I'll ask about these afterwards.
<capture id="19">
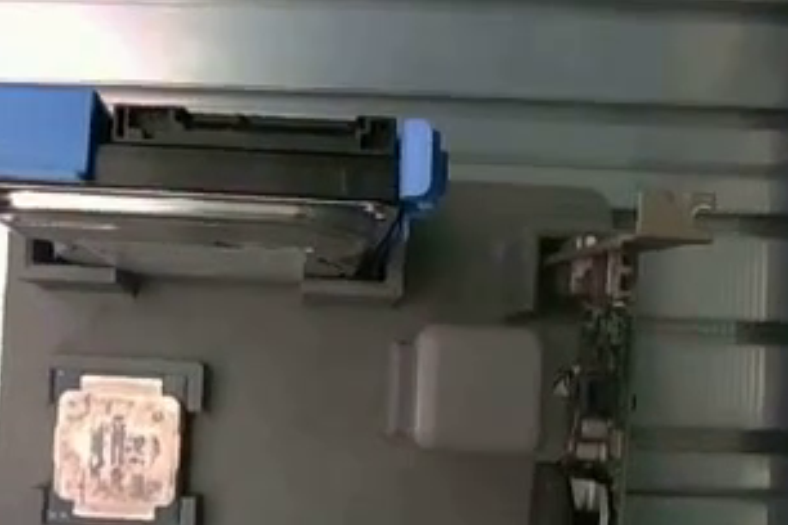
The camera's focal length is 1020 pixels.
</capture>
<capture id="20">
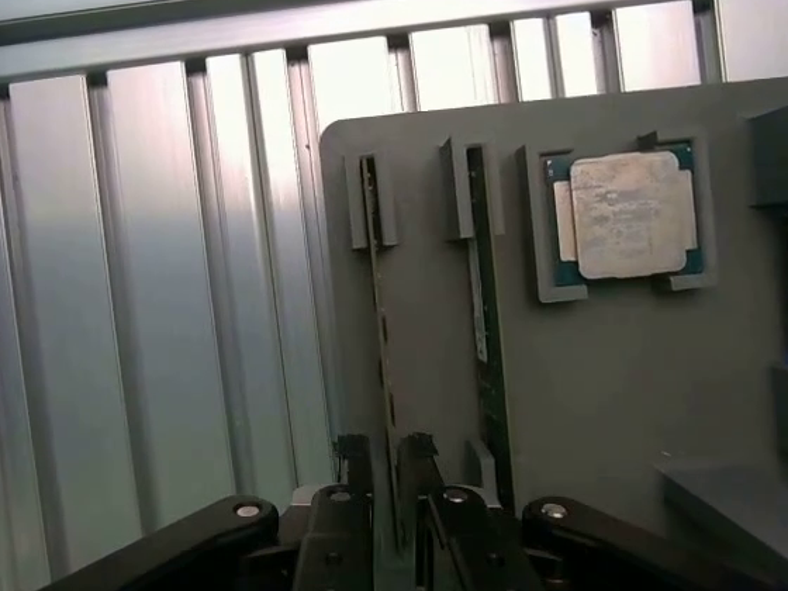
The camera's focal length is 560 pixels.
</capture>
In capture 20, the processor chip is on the right.
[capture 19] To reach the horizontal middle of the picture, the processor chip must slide right.
